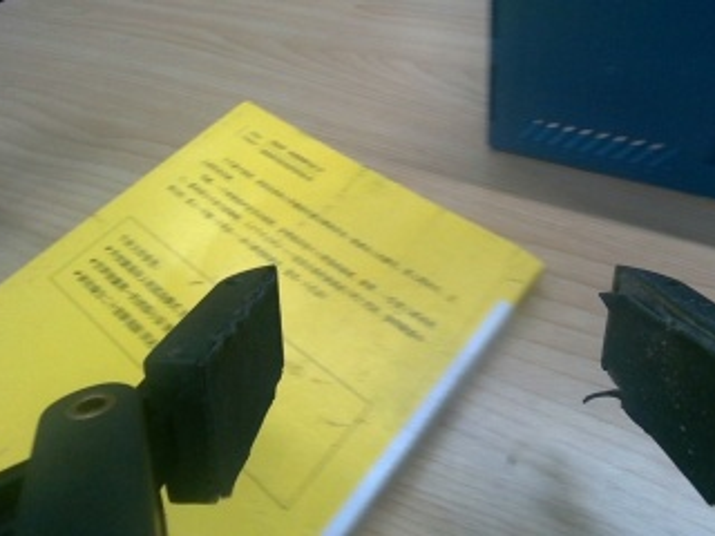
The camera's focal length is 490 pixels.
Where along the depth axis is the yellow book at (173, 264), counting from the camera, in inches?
6.8 in
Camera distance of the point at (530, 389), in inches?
5.6 in
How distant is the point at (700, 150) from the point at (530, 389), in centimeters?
10.5 cm
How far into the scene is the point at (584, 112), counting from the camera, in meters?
0.173 m
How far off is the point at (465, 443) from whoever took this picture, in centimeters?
13.6 cm
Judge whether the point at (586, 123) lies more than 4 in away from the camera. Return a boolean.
True
